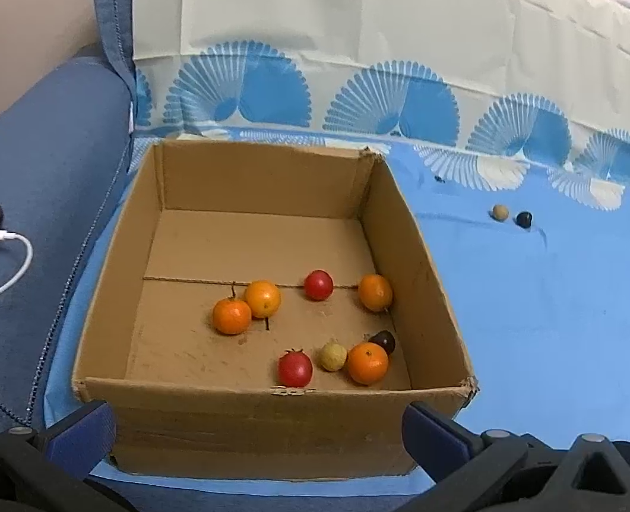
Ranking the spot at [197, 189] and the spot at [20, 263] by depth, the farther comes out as the spot at [197, 189].
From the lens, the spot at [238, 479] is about 33.4 centimeters away.
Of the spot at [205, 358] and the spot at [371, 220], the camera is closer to the spot at [205, 358].
